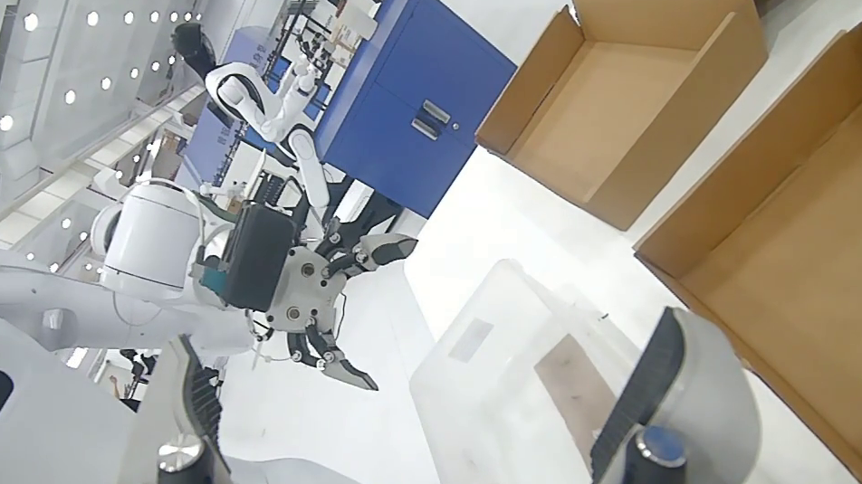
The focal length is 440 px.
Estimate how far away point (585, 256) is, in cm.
49.9
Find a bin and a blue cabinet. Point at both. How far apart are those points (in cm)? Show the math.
Bin: pixel (504, 385), depth ≈ 52.4 cm
Blue cabinet: pixel (404, 98), depth ≈ 131.6 cm
Gap in the image plane ≈ 73.6 cm
Depth gap = 131.6 - 52.4 = 79.2 cm
Distance = √(gap in the image plane² + depth gap²) = √(73.6² + 79.2²) = 108.1 cm
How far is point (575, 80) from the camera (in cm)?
63.2
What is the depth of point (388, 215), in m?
2.307
